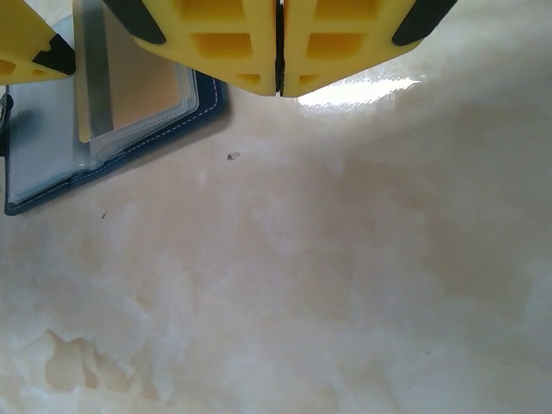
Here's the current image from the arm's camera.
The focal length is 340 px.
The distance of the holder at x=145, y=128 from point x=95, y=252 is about 7 cm.
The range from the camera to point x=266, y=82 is 8 cm.
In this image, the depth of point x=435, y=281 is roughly 10 cm.
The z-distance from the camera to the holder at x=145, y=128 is 15 cm.
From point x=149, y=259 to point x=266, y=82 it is 10 cm.
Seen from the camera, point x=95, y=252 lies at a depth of 16 cm.
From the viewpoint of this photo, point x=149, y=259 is 15 cm away.
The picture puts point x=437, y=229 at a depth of 10 cm.
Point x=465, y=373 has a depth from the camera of 9 cm.
